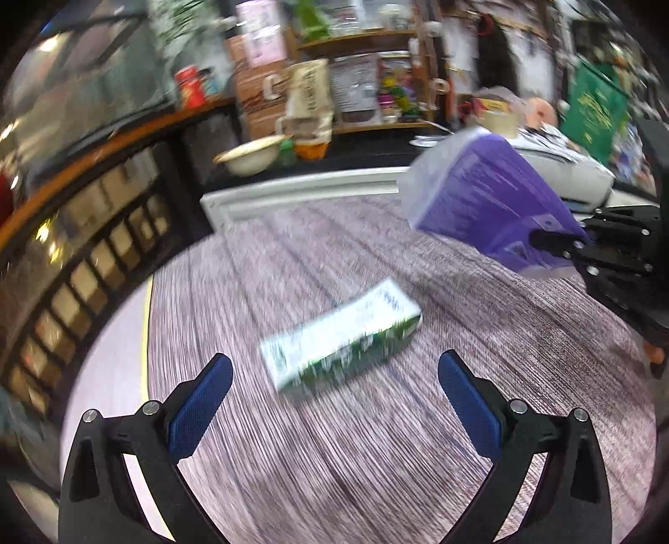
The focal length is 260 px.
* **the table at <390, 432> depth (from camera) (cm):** 16
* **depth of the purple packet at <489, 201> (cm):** 14
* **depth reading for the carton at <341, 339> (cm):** 18
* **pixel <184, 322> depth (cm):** 29
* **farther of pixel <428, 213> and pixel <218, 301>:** pixel <218, 301>
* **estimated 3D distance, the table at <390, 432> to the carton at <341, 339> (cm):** 8
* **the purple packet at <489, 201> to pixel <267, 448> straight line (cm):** 24
